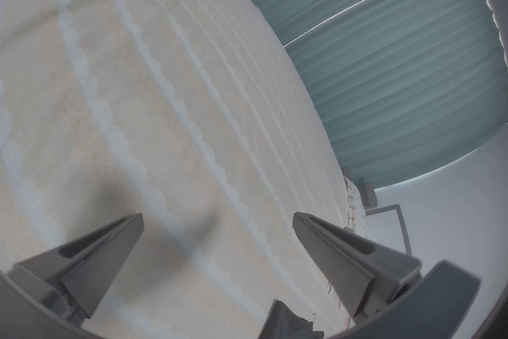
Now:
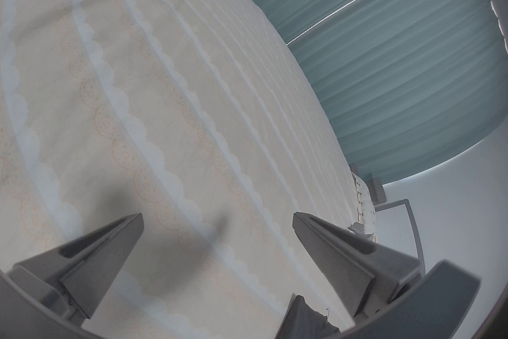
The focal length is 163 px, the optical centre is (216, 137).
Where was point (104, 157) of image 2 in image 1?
[86, 170]
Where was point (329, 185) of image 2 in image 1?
[319, 191]
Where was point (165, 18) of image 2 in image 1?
[155, 20]
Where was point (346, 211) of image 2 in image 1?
[336, 216]
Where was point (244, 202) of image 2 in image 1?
[229, 213]
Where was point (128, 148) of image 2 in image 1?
[110, 161]
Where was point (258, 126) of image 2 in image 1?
[248, 134]
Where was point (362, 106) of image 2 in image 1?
[356, 110]
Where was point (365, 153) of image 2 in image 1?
[357, 157]
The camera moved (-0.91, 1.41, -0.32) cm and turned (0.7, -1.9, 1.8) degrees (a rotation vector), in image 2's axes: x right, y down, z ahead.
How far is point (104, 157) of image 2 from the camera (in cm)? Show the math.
Match in image 1: (86, 170)
Lens distortion: too large to triangulate
Depth by eye ≈ 10.3 cm
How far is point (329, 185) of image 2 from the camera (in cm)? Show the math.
Match in image 1: (319, 191)
Lens distortion: too large to triangulate
Depth by eye ≈ 45.7 cm
